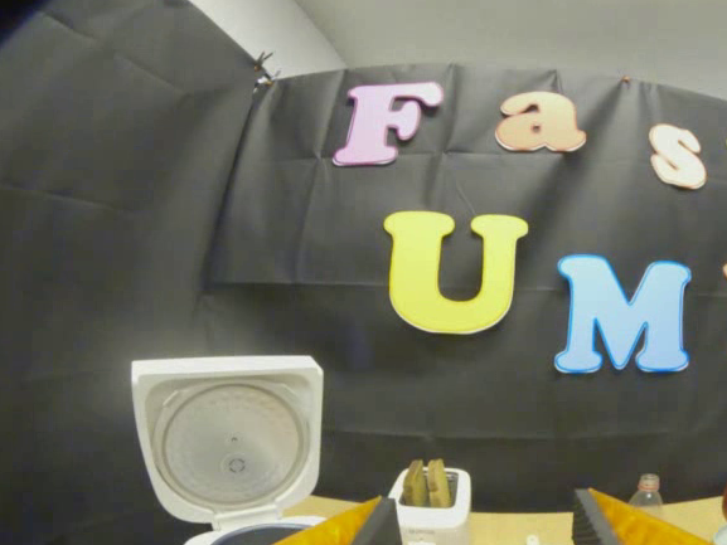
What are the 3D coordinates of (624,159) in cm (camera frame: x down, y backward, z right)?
(-38.8, -89.6, 67.6)

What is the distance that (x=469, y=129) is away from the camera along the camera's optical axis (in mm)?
1064

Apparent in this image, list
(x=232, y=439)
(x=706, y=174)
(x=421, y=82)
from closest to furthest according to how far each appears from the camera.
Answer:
(x=232, y=439), (x=706, y=174), (x=421, y=82)

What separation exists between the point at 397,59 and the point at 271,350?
7.752ft

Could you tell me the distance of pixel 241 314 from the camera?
3.538 feet

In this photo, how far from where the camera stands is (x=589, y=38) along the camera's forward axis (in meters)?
1.764

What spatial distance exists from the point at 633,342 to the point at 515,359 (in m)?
0.301

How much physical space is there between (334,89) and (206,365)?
1.120 m

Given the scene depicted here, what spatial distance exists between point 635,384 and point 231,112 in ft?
4.923

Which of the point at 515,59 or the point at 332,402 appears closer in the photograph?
the point at 332,402

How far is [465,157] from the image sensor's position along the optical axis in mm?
1041

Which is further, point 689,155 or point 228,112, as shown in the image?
point 228,112

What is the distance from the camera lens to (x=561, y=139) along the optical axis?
97.5 centimetres

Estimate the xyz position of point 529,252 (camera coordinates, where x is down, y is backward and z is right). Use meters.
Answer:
(-0.064, -0.930, 0.405)

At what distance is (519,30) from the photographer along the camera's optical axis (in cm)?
191.7

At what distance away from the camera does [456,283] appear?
0.969 metres

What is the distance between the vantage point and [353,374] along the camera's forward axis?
3.200 ft
